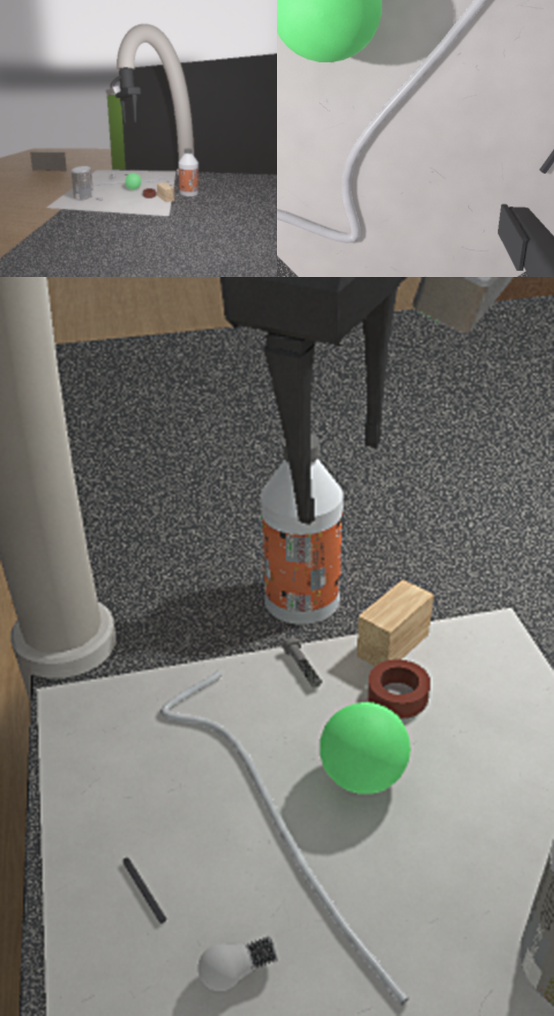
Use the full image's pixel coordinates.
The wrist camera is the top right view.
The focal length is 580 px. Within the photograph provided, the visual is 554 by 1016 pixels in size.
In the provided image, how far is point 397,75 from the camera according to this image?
15.31 inches

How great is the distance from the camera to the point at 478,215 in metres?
0.43

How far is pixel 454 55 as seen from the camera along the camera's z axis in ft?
1.27

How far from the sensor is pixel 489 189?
1.381 feet

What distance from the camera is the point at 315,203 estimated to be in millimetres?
418

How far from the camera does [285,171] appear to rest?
0.41m

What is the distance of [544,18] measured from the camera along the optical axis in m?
0.38

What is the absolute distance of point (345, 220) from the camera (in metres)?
0.42

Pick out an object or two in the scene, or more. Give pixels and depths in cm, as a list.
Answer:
- ball [325,5]: 30.6 cm
